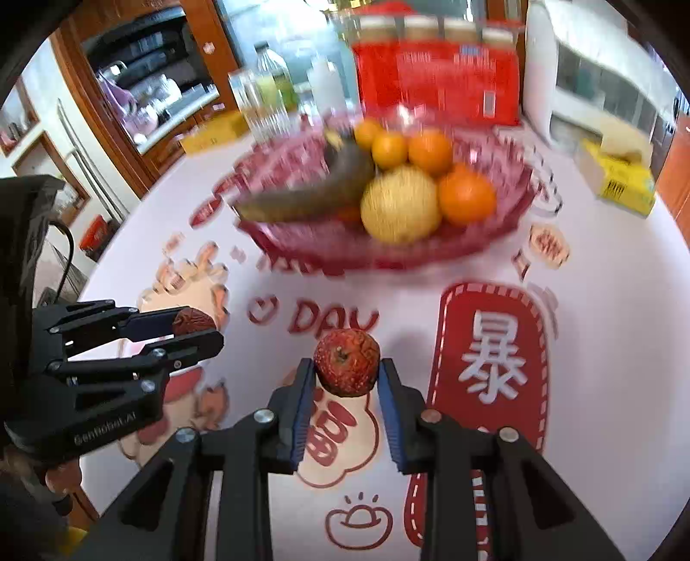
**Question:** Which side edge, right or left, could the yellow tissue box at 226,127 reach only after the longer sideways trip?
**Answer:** right

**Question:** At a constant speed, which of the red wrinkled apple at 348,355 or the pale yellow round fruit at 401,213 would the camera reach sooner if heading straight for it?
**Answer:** the red wrinkled apple

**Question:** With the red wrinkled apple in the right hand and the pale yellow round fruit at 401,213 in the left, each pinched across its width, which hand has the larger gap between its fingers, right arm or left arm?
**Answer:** left arm

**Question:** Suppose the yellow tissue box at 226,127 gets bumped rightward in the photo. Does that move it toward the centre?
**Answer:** yes

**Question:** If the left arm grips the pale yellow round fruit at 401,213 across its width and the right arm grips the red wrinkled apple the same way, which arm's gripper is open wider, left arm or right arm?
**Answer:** left arm

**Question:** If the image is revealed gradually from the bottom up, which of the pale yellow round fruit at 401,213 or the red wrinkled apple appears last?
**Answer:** the pale yellow round fruit

